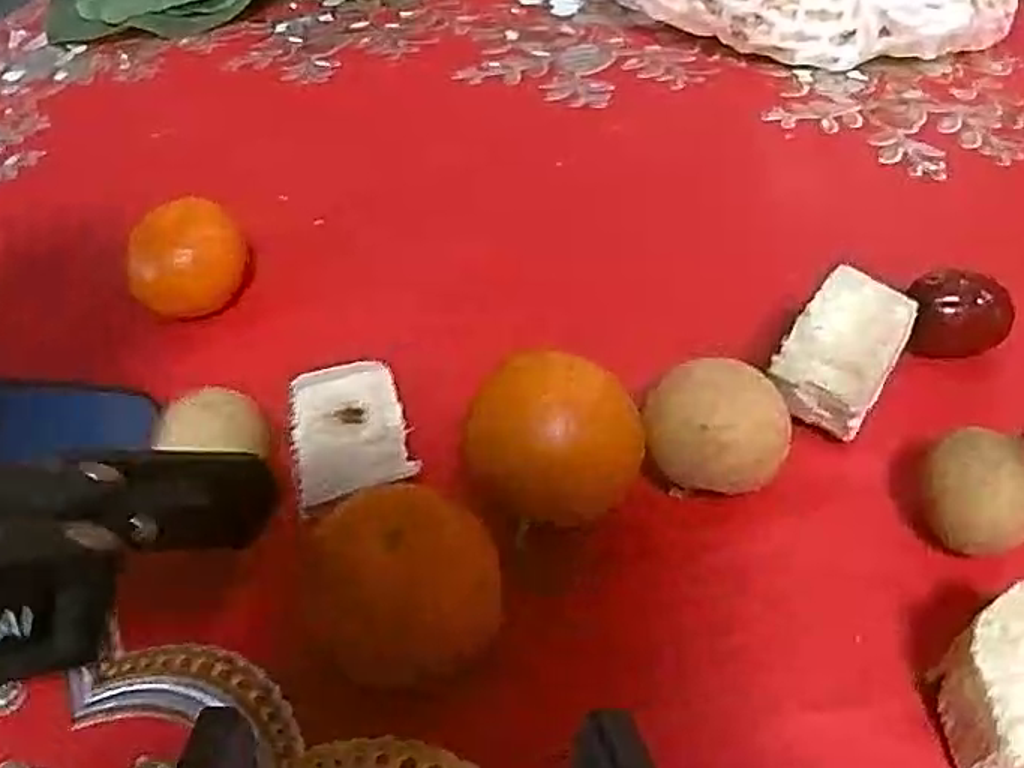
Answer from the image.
Which of the orange near column 553, row 428 or the rough tan fruit near column 720, row 428 does not have the other one to its left, from the camera's view?
1. the orange 2. the rough tan fruit
-> 1. the orange
Name the side of the rough tan fruit near column 720, row 428 where the brown ball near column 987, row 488 isn't, left or right.
1. right 2. left
-> 2. left
From the camera's view, can you rule out the brown ball being to the right of the orange near column 553, row 428?
1. no 2. yes
-> 1. no
